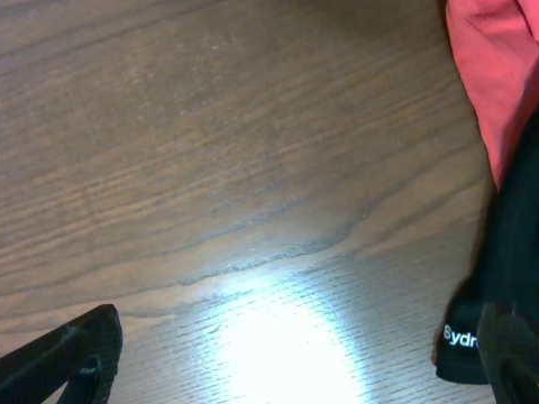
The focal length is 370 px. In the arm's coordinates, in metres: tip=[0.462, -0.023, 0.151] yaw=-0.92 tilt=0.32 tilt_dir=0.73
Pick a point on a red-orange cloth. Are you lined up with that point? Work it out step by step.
Red-orange cloth: pixel (515, 37)
Where the gripper would land: (303, 226)
Offset right in the image: about 0.130 m
Offset up in the image: about 0.122 m
Image right, in the arm's axes = (cos(yaw), sin(yaw)) = (cos(-0.92), sin(-0.92)) = (0.606, -0.796)
Image up, in the arm's axes = (-sin(yaw), cos(yaw)) = (0.796, 0.606)
Move = offset right * image right + offset up * image up = 0.130 * (0.606, -0.796) + 0.122 * (0.796, 0.606) = (0.176, -0.030) m
Target = tip + move = (0.462, -0.023) + (0.176, -0.030) = (0.638, -0.053) m
Length of the move = sqrt(0.176^2 + (-0.030)^2) = 0.179 m
Lined up (within 0.02 m)? 0.179 >= 0.02, so no
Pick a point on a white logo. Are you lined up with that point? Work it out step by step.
White logo: pixel (465, 338)
Where the gripper would land: (303, 226)
Offset right in the image: about 0.113 m
Offset up in the image: about -0.075 m
Image right, in the arm's axes = (cos(yaw), sin(yaw)) = (cos(-0.92), sin(-0.92)) = (0.606, -0.796)
Image up, in the arm's axes = (-sin(yaw), cos(yaw)) = (0.796, 0.606)
Move = offset right * image right + offset up * image up = 0.113 * (0.606, -0.796) + (-0.075) * (0.796, 0.606) = (0.009, -0.135) m
Target = tip + move = (0.462, -0.023) + (0.009, -0.135) = (0.471, -0.158) m
Length of the move = sqrt(0.009^2 + (-0.135)^2) = 0.135 m
Lined up (within 0.02 m)? 0.135 >= 0.02, so no
